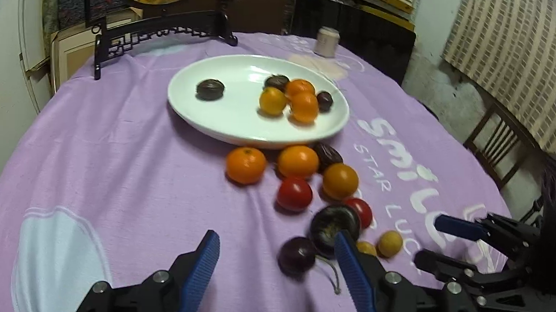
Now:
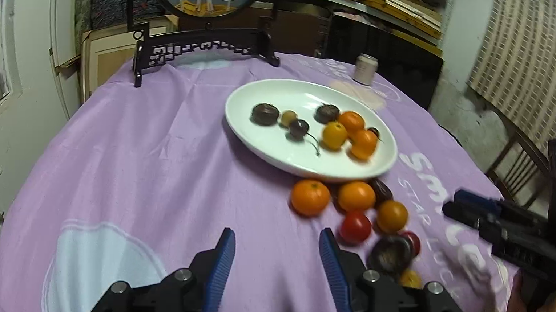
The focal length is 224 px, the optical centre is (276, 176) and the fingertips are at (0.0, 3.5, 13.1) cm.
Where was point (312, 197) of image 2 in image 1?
[245, 163]
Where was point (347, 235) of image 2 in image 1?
[285, 202]
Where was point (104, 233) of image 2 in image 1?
[57, 216]
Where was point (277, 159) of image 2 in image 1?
[216, 130]
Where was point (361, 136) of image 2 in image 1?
[300, 98]
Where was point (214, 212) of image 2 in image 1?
[150, 186]
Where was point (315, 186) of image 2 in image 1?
[248, 152]
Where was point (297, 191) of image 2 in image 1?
[231, 159]
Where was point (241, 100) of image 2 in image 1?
[186, 78]
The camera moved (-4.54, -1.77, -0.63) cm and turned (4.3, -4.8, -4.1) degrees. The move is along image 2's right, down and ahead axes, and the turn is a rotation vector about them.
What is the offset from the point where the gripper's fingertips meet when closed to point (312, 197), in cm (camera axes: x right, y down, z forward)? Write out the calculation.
In image 1: (245, 163)
Lens distortion: small
Without the rotation = (245, 163) rotated by (-4.3, 4.8, 4.1) degrees = (264, 178)
Shift in x = 264 - 312 = -48 px
Pixels from centre = 264 - 276 = -12 px
Depth = (focal length * move right - pixels from centre * move ahead) / shift = (224 * (-4.54) - (-12) * (-0.63)) / (-48) = (-1016.96 - 7.56) / (-48) = -1024.52 / (-48) = 21.3 cm
Right of the camera = (x - centre x) * depth / focal length = (312 - 276) * 21.3 / 224 = 3.4 cm
Down from the camera = (y - centre y) * depth / focal length = (197 - 176) * 21.3 / 224 = 2.0 cm
Offset = (right, down, depth) - fingertips = (3.4, 2.0, 21.3) - (0.0, 3.5, 13.1) = (3.4, -1.5, 8.2) cm
Between the fingers? no
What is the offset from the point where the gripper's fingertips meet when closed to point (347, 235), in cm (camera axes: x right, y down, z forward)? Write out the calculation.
In image 1: (285, 202)
Lens distortion: too large to triangulate
Estimated depth ≈ 19.4 cm
Right of the camera ≈ 6.6 cm
Down from the camera ≈ 5.5 cm
Offset = (right, down, depth) - fingertips = (6.6, 5.5, 19.4) - (0.0, 3.5, 13.1) = (6.6, 2.0, 6.3) cm
Between the fingers? no
